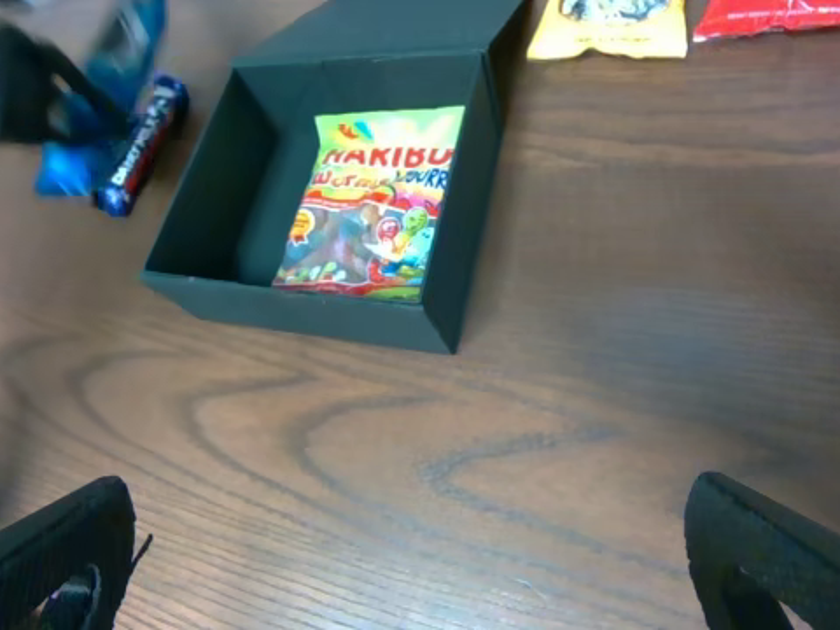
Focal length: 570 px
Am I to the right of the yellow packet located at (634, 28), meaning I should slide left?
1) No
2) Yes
1) No
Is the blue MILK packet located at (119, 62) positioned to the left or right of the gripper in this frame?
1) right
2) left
2) left
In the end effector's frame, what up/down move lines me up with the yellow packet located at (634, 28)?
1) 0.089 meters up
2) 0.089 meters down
1) 0.089 meters up
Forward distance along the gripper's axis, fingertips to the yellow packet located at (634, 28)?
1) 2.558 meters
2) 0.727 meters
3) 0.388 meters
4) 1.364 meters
3) 0.388 meters
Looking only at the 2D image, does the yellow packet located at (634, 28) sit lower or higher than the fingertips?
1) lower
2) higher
2) higher
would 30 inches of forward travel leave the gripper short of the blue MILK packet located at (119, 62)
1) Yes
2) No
2) No
